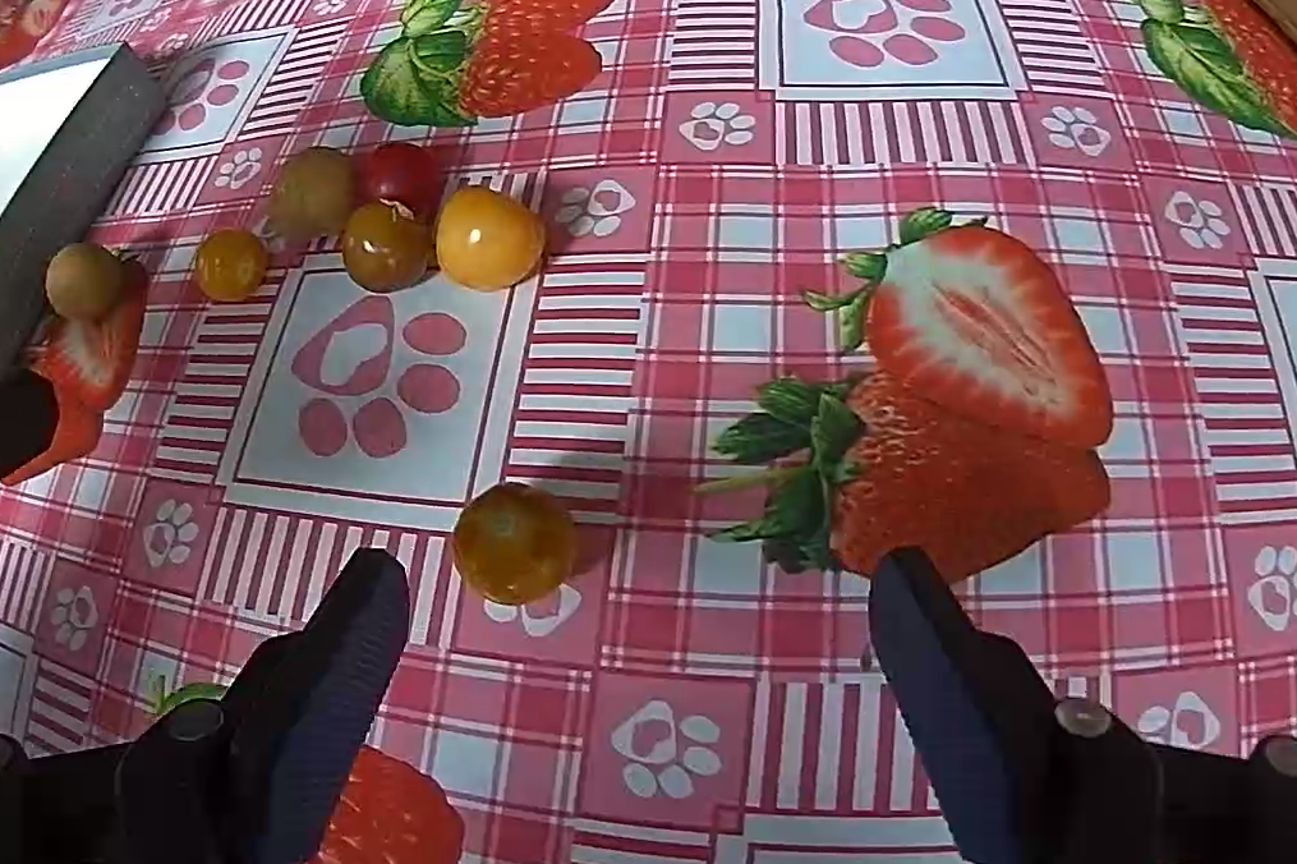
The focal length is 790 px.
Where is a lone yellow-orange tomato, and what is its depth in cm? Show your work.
Pixel: (513, 542)
Edges: (464, 510), (566, 578)
Size in the image = √((566 - 464)² + (578 - 510)²) = 123 px
True size ≈ 2.2 cm
Depth = focal length × true size / size in the image = 790 × 2.2 / 123 = 14.1 cm
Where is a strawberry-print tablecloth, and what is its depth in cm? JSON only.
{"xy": [913, 280], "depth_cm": 16.7}
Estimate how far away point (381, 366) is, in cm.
18.3
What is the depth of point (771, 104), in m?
0.204
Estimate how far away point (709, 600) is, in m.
0.142
